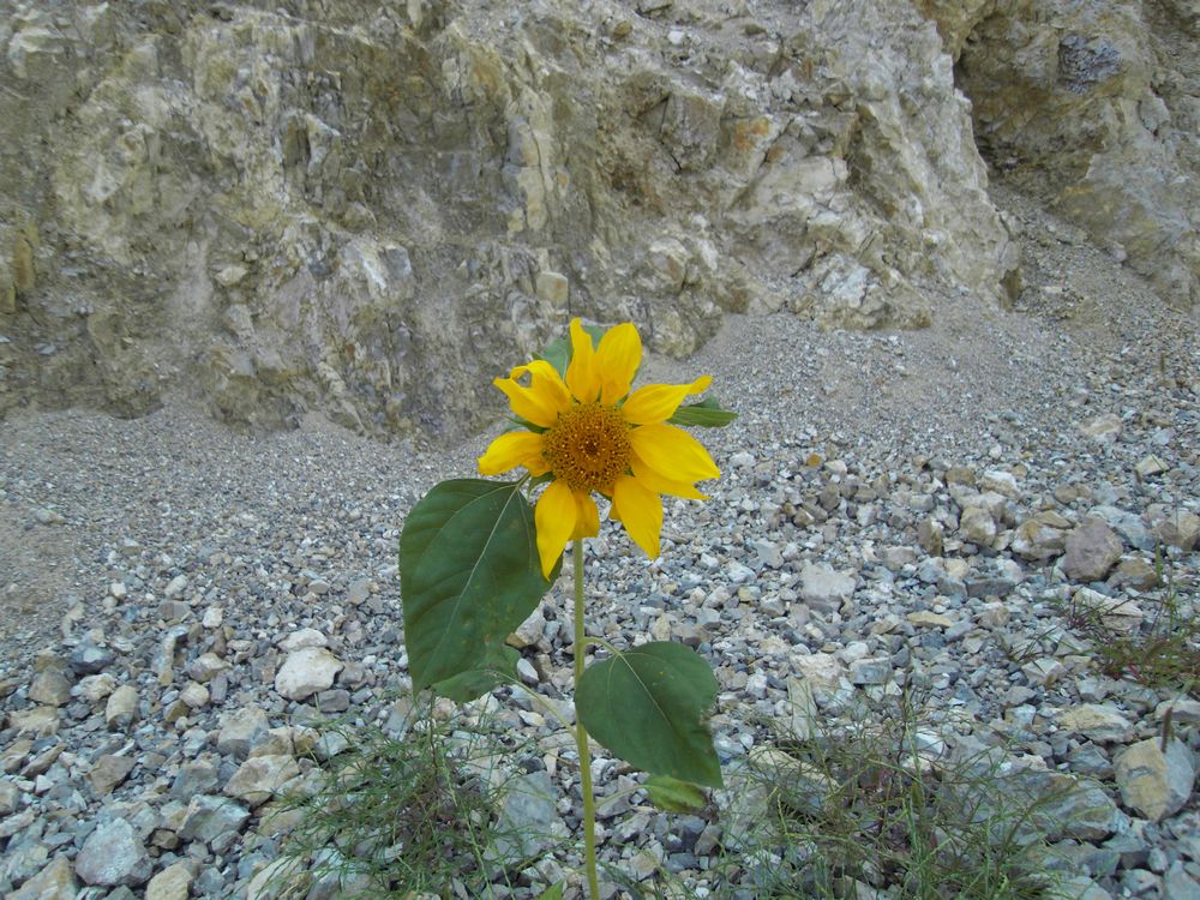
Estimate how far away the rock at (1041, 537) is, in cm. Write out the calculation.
Opposite edges: (1011, 537), (1066, 537)
Actual size ≈ 15.0 cm
Size in the image = 1066 - 1011 = 55 px
Focal length ≈ 830 px
Depth = focal length × actual size / size in the image = 830 × 15.0 / 55 = 226.4 cm
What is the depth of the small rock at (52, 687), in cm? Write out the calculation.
Opposite edges: (29, 687), (71, 687)
Actual size ≈ 8.4 cm
Size in the image = 71 - 29 = 42 px
Depth = focal length × actual size / size in the image = 830 × 8.4 / 42 = 166.0 cm
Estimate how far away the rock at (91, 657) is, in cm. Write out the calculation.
Opposite edges: (68, 659), (114, 659)
Actual size ≈ 8.4 cm
Size in the image = 114 - 68 = 46 px
Depth = focal length × actual size / size in the image = 830 × 8.4 / 46 = 151.6 cm
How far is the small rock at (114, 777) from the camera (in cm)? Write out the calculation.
Opposite edges: (94, 792), (132, 756)
Actual size ≈ 8.4 cm
Size in the image = √((132 - 94)² + (792 - 756)²) = 52 px
Depth = focal length × actual size / size in the image = 830 × 8.4 / 52 = 134.1 cm
